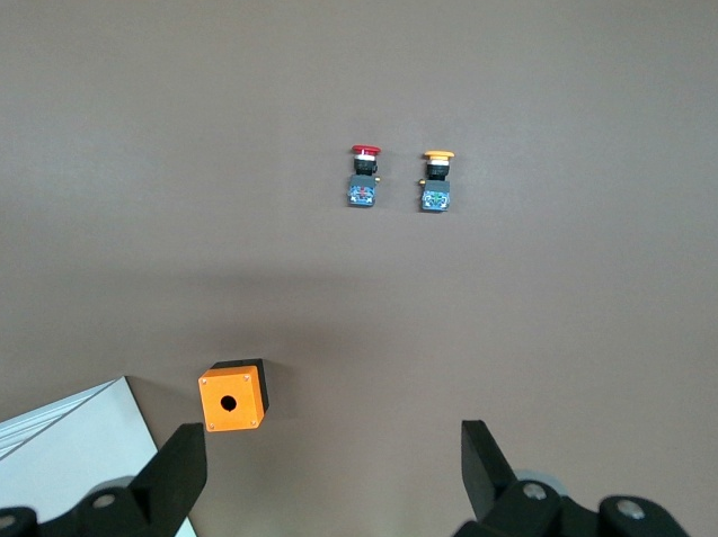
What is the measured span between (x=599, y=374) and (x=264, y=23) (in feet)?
2.212

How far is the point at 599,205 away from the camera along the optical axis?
591 mm

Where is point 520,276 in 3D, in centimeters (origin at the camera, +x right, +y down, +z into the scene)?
(22.6, 1.1, 60.9)

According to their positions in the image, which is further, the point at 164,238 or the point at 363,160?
the point at 164,238

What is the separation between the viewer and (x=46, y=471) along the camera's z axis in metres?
0.462

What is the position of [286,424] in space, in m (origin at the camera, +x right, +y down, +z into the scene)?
(-0.108, 0.235, 0.653)

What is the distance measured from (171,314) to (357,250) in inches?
11.31

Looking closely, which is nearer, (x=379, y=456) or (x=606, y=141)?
(x=606, y=141)

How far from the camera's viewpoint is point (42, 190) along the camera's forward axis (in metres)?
0.616

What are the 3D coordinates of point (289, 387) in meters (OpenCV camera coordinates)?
(-0.103, 0.177, 0.644)

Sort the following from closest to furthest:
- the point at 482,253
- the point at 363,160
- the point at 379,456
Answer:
1. the point at 363,160
2. the point at 482,253
3. the point at 379,456

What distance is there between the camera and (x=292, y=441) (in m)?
0.656

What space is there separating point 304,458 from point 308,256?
12.22 inches

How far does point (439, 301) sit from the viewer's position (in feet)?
2.027

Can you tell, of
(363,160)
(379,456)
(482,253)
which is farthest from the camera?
(379,456)

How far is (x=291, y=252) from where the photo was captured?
0.616 metres

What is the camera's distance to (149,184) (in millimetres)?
610

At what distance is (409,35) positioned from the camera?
57.0 centimetres

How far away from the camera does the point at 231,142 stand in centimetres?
59.8

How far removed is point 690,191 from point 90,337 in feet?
2.870

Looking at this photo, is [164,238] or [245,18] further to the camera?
[164,238]

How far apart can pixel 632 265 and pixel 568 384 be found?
0.629ft

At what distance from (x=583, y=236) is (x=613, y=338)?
0.155 metres
